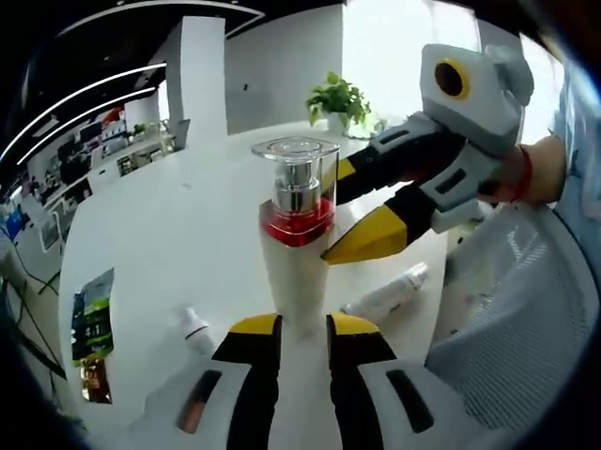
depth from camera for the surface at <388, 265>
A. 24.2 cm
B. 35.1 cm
A
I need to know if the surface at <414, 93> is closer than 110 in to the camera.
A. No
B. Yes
B
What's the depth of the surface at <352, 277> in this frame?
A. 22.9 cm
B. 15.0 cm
A
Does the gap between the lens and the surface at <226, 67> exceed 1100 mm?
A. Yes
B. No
A
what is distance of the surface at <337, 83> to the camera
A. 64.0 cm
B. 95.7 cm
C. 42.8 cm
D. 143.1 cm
B
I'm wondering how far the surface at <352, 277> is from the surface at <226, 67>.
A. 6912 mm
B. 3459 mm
B
